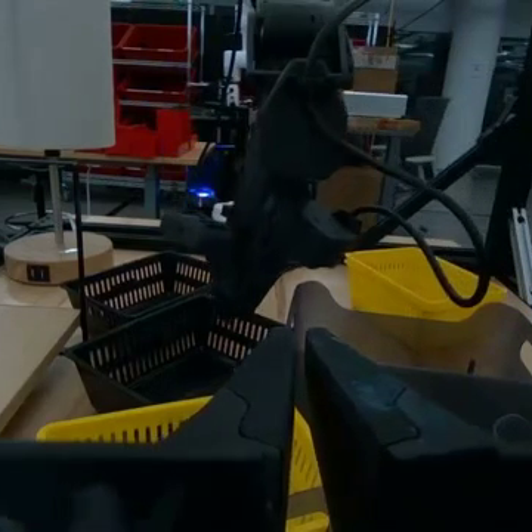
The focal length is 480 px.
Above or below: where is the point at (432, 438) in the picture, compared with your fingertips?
below

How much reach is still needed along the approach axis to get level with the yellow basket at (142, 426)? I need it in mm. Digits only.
153

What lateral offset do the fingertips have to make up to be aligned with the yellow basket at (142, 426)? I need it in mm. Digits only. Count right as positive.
-86

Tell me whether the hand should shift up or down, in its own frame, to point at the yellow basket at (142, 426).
down

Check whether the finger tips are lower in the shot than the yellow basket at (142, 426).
no

